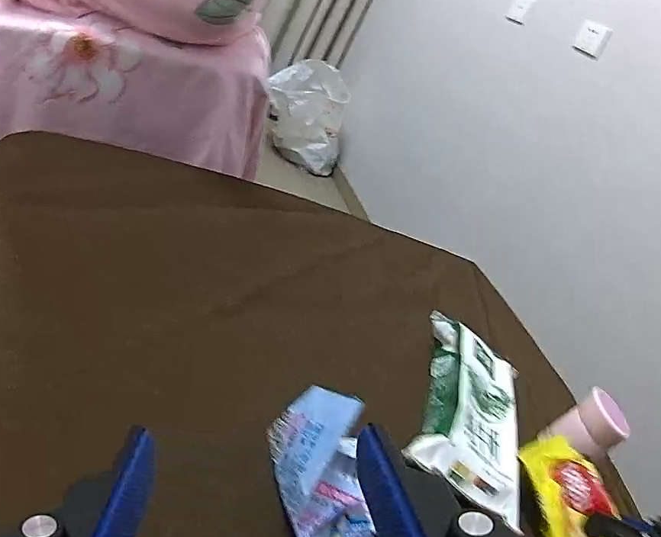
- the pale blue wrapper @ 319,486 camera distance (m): 0.164
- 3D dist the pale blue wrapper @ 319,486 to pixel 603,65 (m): 1.122
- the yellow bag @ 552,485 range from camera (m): 0.252
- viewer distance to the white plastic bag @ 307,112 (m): 1.796
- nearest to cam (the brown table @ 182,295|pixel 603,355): brown table @ 182,295
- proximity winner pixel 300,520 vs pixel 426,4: pixel 300,520
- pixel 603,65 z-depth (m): 0.883
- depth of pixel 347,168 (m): 1.909
